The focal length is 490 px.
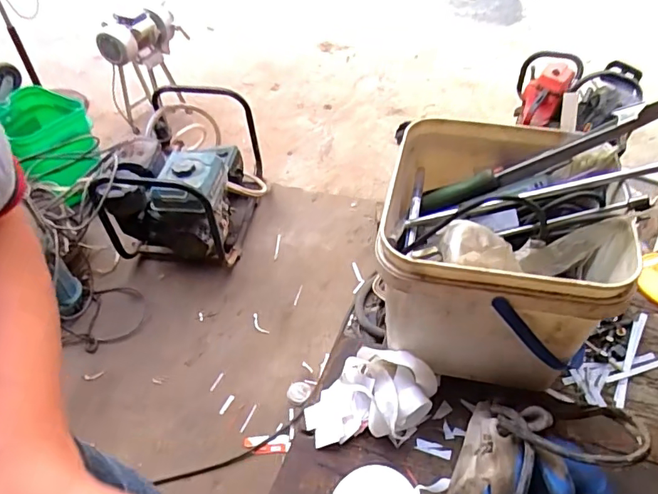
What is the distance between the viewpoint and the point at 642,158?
1932mm

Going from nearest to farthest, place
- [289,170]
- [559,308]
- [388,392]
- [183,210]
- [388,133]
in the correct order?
[559,308]
[388,392]
[183,210]
[289,170]
[388,133]

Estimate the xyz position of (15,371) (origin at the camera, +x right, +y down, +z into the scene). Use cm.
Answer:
(-16.2, 6.5, 25.9)

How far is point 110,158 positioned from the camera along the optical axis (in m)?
1.36

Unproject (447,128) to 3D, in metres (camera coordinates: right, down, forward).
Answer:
(0.121, -0.120, 0.491)

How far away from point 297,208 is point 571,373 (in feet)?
4.67

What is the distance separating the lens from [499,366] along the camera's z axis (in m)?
0.48

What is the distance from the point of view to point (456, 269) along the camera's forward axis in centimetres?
37.2

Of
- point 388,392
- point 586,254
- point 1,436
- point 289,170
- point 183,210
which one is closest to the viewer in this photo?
point 1,436

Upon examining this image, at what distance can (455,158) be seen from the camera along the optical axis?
0.52 m

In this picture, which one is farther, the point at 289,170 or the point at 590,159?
the point at 289,170

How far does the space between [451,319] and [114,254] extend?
134.9 centimetres

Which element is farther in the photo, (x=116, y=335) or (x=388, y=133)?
(x=388, y=133)

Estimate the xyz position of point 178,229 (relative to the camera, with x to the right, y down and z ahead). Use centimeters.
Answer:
(-44.6, -5.2, 147.7)

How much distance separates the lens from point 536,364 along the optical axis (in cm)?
45.5

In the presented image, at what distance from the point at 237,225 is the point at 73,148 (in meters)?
0.53

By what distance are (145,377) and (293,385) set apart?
41.4 cm

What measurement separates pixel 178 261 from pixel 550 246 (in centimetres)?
139.0

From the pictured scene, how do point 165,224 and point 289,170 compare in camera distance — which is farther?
point 289,170

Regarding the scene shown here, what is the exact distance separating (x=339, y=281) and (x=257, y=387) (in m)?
0.45

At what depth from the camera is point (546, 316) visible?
0.39m

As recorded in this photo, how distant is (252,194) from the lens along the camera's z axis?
1.71 meters

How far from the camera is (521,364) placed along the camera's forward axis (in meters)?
0.46
